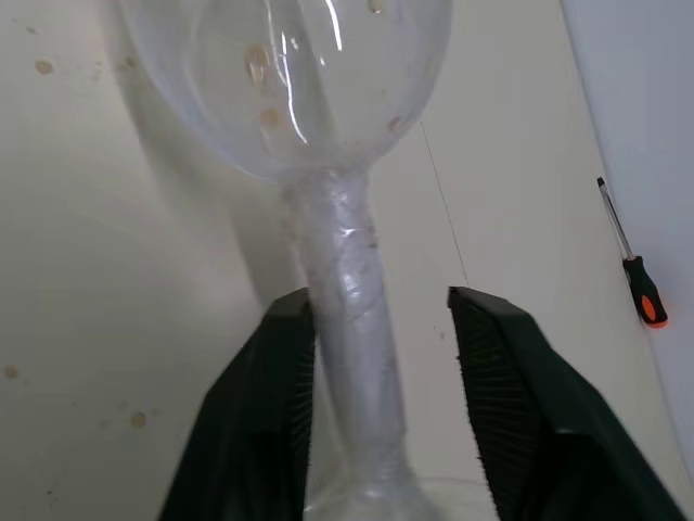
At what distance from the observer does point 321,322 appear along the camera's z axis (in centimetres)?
8.8

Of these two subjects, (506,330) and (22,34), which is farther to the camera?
(22,34)

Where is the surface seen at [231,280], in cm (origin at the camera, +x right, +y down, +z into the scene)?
(-3.1, 0.5, 12.6)

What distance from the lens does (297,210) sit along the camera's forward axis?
0.090 metres

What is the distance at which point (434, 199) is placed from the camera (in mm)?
217

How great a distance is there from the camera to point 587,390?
2.56 inches

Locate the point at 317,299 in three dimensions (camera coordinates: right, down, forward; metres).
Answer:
(-0.004, 0.007, 0.089)

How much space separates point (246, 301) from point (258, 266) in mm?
11

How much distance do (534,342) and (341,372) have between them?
1.48 inches

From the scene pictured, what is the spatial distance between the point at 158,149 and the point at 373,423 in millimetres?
89

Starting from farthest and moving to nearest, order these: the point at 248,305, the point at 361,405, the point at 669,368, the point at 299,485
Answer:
the point at 669,368 → the point at 248,305 → the point at 361,405 → the point at 299,485

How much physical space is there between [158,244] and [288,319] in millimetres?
57

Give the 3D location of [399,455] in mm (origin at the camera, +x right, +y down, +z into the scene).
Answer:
(13, 41, 92)

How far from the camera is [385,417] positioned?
0.088 metres

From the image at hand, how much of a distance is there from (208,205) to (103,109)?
35 mm

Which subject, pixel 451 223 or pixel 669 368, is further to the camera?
pixel 669 368

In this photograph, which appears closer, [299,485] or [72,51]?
[299,485]

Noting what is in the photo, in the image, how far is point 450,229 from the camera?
0.224 m

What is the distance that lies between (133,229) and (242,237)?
0.030m

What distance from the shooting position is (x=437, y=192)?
22.1 centimetres

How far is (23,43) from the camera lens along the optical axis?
97mm

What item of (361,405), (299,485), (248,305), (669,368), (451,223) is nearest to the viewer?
(299,485)

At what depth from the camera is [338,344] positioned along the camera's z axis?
87 mm
